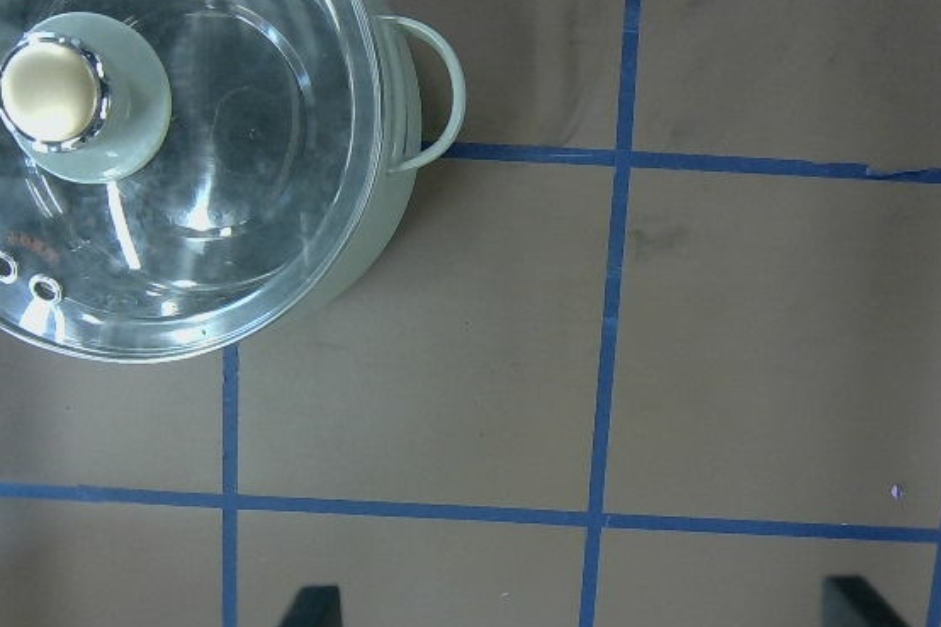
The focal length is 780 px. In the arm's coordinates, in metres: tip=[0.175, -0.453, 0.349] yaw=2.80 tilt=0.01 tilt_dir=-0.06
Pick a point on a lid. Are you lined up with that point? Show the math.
Lid: pixel (226, 153)
Where the gripper would land: (541, 344)
Offset right in the image ≈ -0.158 m
Offset up in the image ≈ 0.114 m
Image right, in the arm's axes = (cos(yaw), sin(yaw)) = (cos(2.80), sin(2.80)) = (-0.942, 0.335)
Image up, in the arm's axes = (-sin(yaw), cos(yaw)) = (-0.335, -0.942)
Move = offset right * image right + offset up * image up = -0.158 * (-0.942, 0.335) + 0.114 * (-0.335, -0.942) = (0.111, -0.160) m
Goal = tip + move = (0.175, -0.453) + (0.111, -0.160) = (0.286, -0.613) m
Length of the move = sqrt(0.111^2 + (-0.160)^2) = 0.195 m
Lined up (within 0.02 m)? 0.195 >= 0.02, so no
